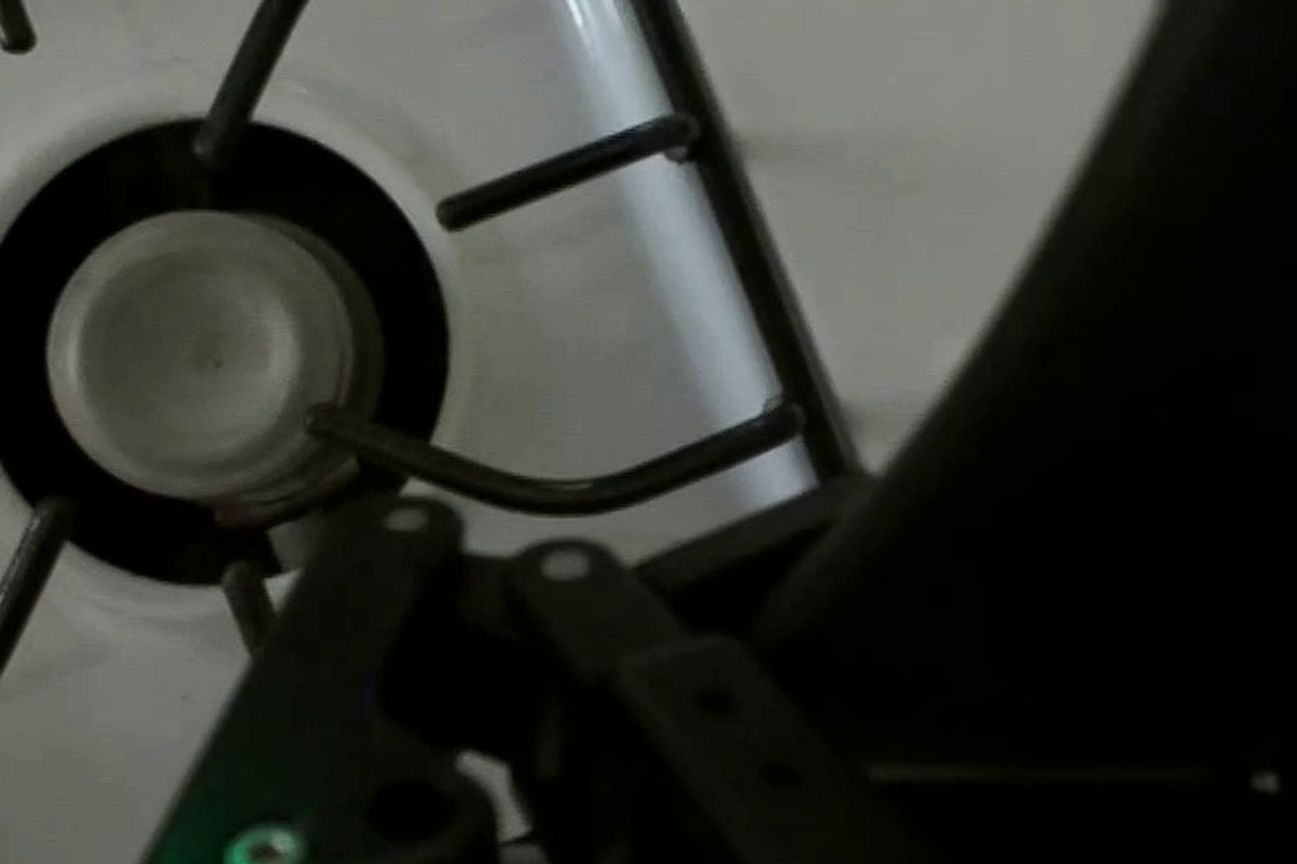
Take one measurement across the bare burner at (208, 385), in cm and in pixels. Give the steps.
Actual size ≈ 6.3 cm
Opposite edges: (163, 497), (277, 217)
Size in the image = sqrt((277 - 163)^2 + (497 - 217)^2) = 302 px
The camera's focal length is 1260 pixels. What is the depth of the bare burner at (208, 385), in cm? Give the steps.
Distance from the camera = focal length * actual size / size in the image = 1260 * 6.3 / 302 = 26.3 cm
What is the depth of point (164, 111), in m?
0.278
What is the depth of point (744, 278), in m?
0.267
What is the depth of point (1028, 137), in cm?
26.7
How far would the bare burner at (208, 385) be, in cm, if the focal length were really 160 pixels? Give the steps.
Distance from the camera = focal length * actual size / size in the image = 160 * 6.3 / 302 = 3.3 cm
